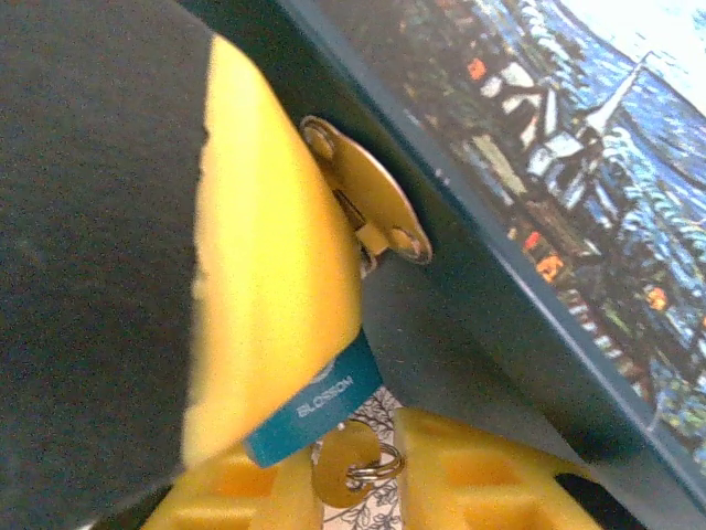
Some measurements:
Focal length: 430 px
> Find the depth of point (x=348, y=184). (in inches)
2 inches
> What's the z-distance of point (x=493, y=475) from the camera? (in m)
0.07 meters
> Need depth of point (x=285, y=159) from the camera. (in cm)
4 centimeters
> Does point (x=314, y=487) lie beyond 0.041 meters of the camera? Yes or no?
Yes
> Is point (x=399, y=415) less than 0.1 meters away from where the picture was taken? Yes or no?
Yes
